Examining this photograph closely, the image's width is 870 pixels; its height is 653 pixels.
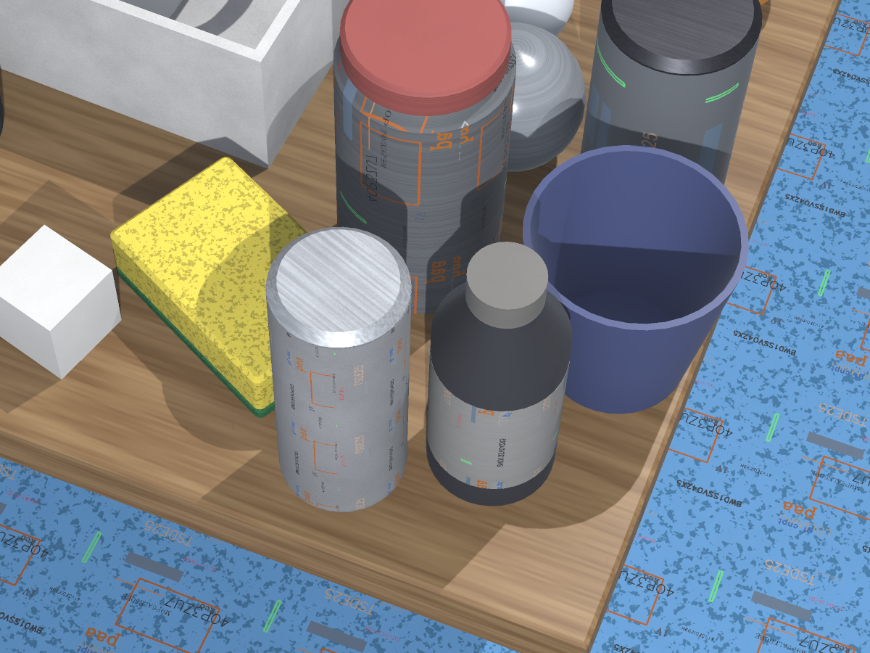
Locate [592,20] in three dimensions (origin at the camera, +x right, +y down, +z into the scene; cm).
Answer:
(7.6, -14.7, 99.3)

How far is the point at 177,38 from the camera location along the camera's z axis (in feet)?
2.917

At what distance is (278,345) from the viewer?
755mm

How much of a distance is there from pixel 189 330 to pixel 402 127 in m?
0.147

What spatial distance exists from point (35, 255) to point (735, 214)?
0.291 metres

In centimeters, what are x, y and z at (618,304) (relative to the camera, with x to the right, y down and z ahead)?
(8.0, -1.0, 90.0)

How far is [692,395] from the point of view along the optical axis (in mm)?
1895

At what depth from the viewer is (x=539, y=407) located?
0.791 meters

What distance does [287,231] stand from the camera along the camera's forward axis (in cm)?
88.4

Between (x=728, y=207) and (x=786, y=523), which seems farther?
(x=786, y=523)

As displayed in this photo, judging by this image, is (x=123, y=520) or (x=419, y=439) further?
(x=123, y=520)

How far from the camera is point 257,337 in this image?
854 mm

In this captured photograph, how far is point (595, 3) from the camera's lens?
0.999 metres

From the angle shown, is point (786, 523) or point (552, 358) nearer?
point (552, 358)

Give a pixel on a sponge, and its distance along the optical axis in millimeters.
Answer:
(212, 272), 871 millimeters

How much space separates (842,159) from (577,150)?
115.2cm

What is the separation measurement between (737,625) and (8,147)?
39.53 inches

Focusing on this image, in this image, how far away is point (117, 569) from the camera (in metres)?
1.785
